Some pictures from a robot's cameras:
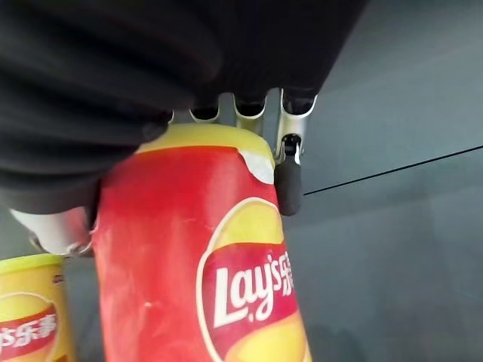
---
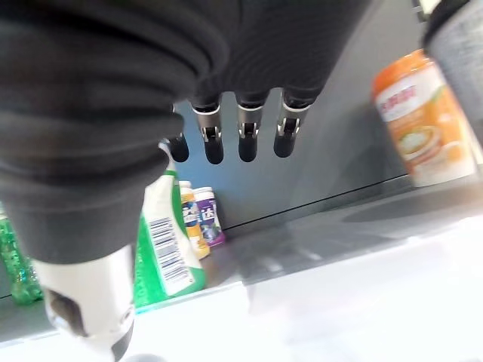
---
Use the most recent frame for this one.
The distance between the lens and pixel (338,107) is 36.4 centimeters.
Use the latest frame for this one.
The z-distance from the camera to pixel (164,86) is 5.8 centimeters.
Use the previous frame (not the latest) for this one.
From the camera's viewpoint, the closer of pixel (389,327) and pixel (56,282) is pixel (56,282).
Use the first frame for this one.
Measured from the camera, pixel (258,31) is 6.0 centimeters away.
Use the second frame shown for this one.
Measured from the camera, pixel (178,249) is 13.4 centimeters away.
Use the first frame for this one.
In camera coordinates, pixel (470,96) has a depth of 25.9 centimeters.
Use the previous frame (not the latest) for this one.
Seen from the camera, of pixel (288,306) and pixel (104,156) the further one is pixel (288,306).
